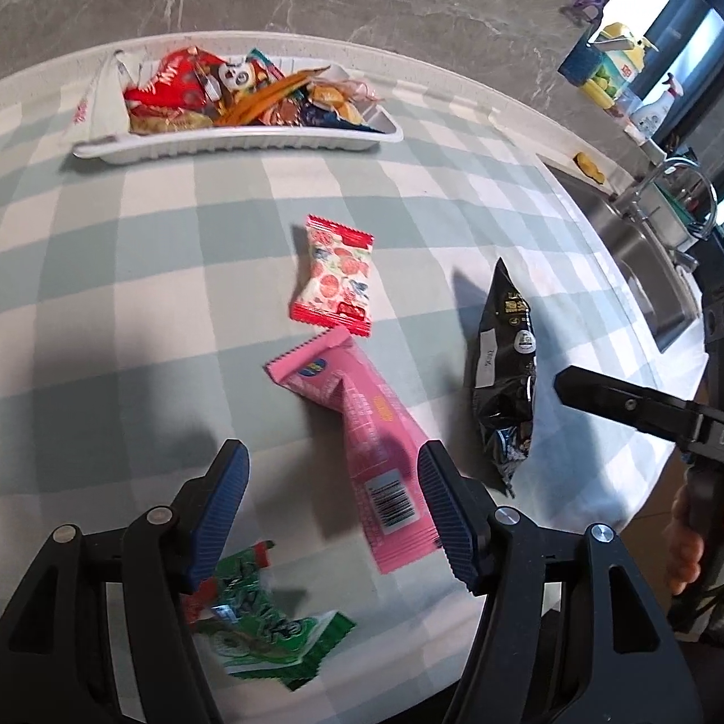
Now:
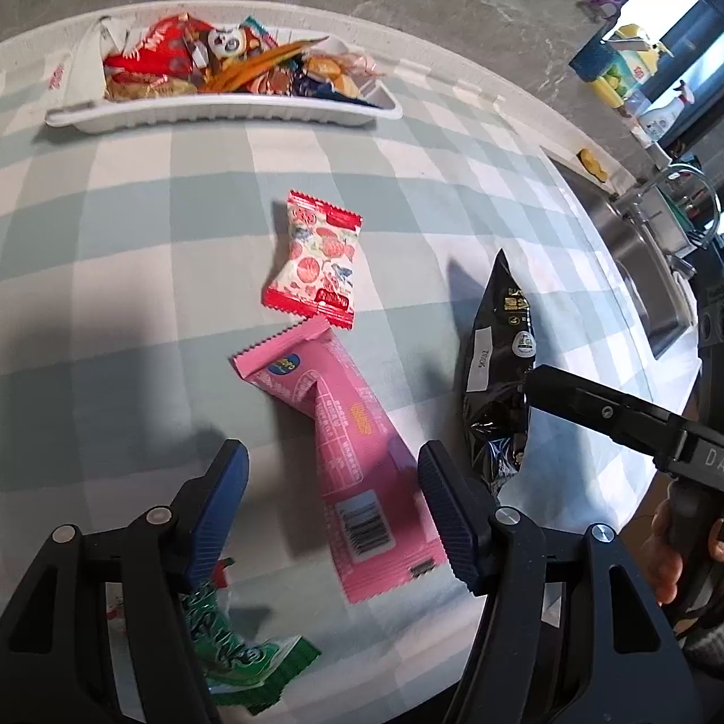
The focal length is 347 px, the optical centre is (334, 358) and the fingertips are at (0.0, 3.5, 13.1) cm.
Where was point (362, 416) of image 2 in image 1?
[384, 407]
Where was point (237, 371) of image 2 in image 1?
[271, 376]
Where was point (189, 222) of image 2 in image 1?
[217, 246]
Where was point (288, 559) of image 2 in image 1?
[320, 543]
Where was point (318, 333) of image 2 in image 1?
[341, 341]
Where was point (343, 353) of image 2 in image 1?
[363, 356]
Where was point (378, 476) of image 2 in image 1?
[401, 457]
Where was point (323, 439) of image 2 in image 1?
[351, 427]
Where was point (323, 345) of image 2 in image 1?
[345, 350]
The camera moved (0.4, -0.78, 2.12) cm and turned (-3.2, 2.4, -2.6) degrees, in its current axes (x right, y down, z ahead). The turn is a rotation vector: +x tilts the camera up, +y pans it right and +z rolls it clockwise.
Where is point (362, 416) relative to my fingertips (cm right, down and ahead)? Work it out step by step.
Same point in image 1: (384, 407)
Lens distortion: small
With the camera's turn undone = (384, 407) rotated by (3.2, -2.4, 2.6) degrees = (367, 389)
Shift in y = 389 - 416 = -27 px
Pixels from centre = 389 - 358 = 31 px
Depth = (focal length * move down - pixels from centre * move ahead) / shift = (347 * (-0.78) - 31 * 2.12) / (-27) = (-270.66 - 65.72) / (-27) = -336.38 / (-27) = 12.5 cm
Right of the camera = (x - centre x) * depth / focal length = (362 - 334) * 12.5 / 347 = 1.0 cm
Down from the camera = (y - centre y) * depth / focal length = (416 - 358) * 12.5 / 347 = 2.1 cm
Offset = (right, down, depth) - fingertips = (1.0, 2.1, 12.5) - (0.0, 3.5, 13.1) = (1.0, -1.4, -0.6) cm
Would the fingertips close on that exact spot? maybe
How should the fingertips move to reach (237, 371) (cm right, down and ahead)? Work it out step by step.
Same point in image 1: (271, 376)
Lens distortion: too large to triangulate
Depth: about 15.1 cm
Right of the camera = (x - centre x) * depth / focal length = (237 - 334) * 15.1 / 347 = -4.2 cm
Down from the camera = (y - centre y) * depth / focal length = (371 - 358) * 15.1 / 347 = 0.6 cm
Offset = (right, down, depth) - fingertips = (-4.2, 0.6, 15.1) - (0.0, 3.5, 13.1) = (-4.2, -2.9, 2.0) cm
Would the fingertips close on that exact spot? no
